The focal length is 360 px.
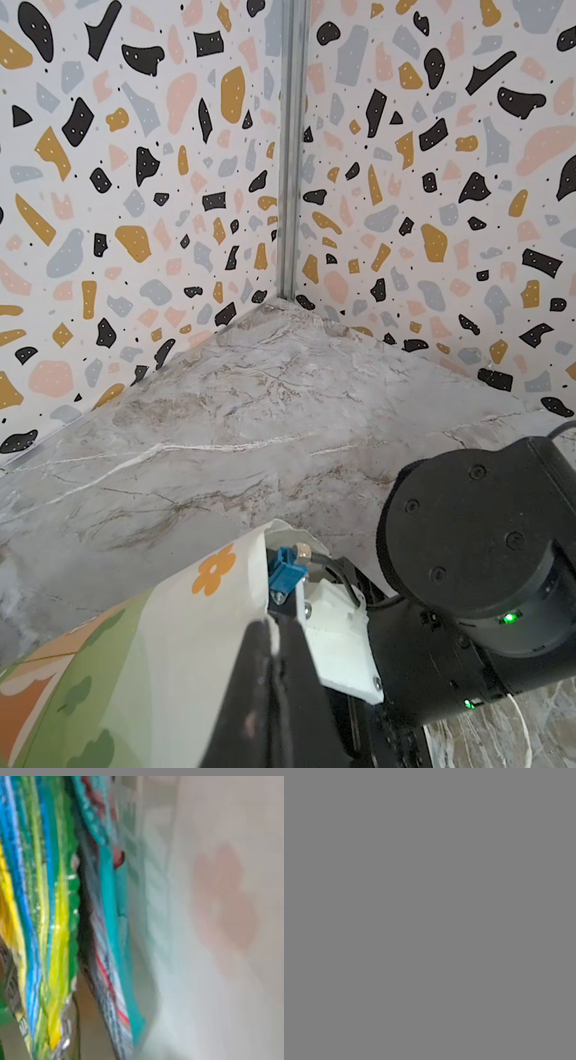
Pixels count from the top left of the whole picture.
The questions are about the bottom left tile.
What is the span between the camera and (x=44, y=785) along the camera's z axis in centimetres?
8.9

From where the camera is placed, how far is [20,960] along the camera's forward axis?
0.330 feet

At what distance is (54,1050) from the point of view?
110 millimetres

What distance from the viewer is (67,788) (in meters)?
0.098

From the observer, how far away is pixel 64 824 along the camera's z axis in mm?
94
